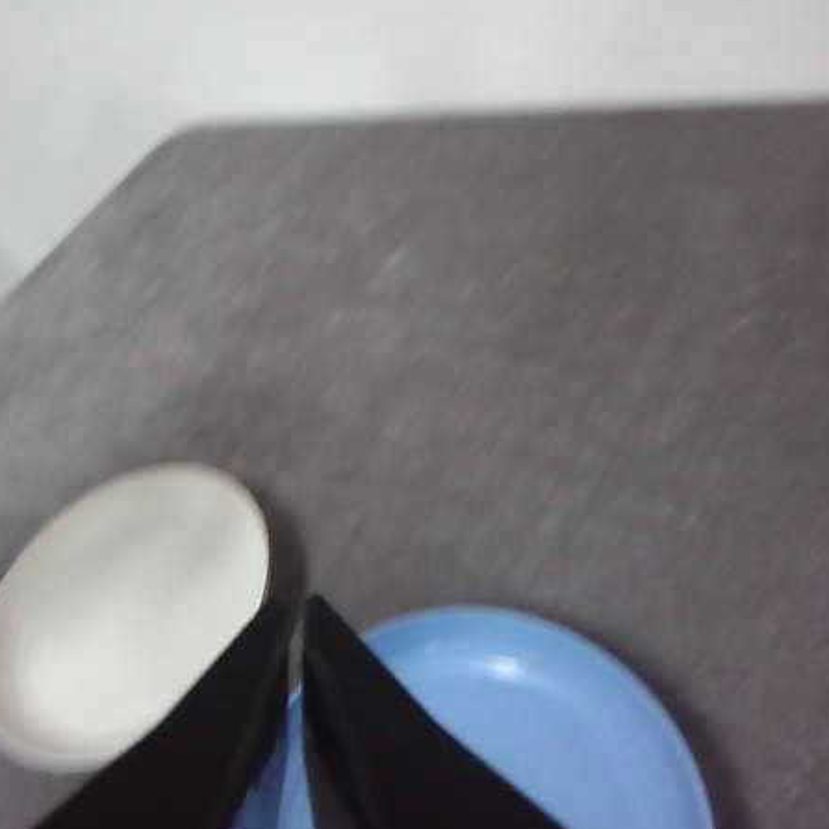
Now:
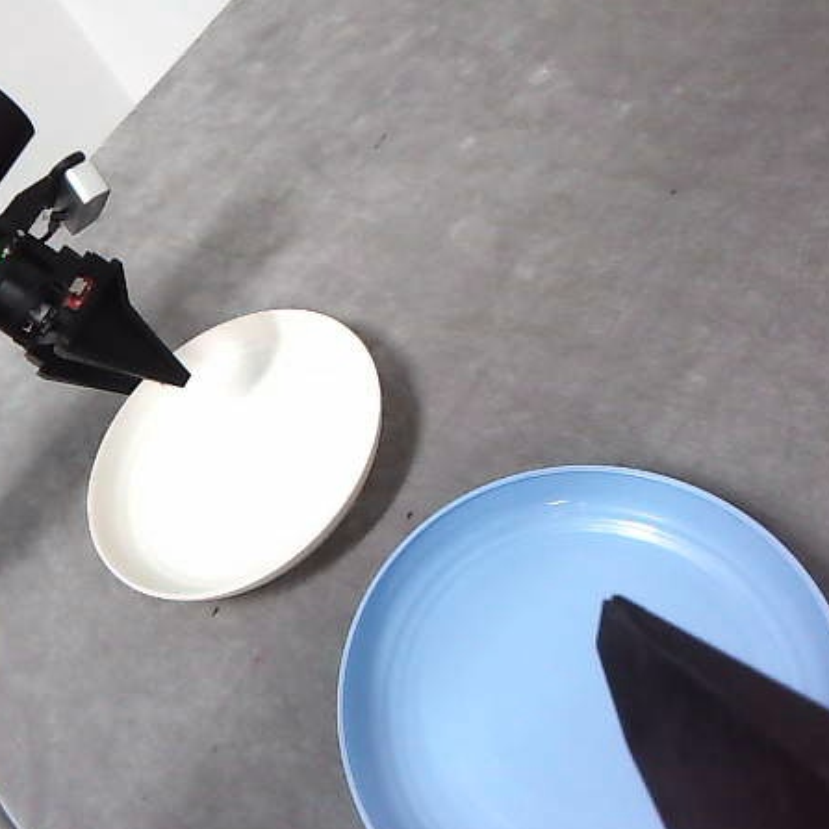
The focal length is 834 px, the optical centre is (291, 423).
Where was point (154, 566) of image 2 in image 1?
[45, 735]
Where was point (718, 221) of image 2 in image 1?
[555, 385]
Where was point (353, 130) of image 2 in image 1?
[234, 301]
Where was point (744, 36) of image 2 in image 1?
[563, 228]
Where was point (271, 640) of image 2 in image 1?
hidden
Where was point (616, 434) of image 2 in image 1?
[484, 578]
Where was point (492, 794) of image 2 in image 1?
out of view
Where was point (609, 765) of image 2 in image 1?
out of view
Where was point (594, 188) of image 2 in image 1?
[449, 355]
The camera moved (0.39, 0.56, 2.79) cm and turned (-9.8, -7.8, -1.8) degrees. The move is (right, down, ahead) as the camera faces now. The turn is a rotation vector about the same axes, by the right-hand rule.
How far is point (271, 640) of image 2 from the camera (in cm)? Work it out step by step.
Match in image 1: hidden, so can't triangulate
Estimated depth ≈ 43.7 cm
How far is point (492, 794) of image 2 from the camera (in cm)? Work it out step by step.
Match in image 1: out of view, so can't triangulate
Estimated depth ≈ 34.4 cm
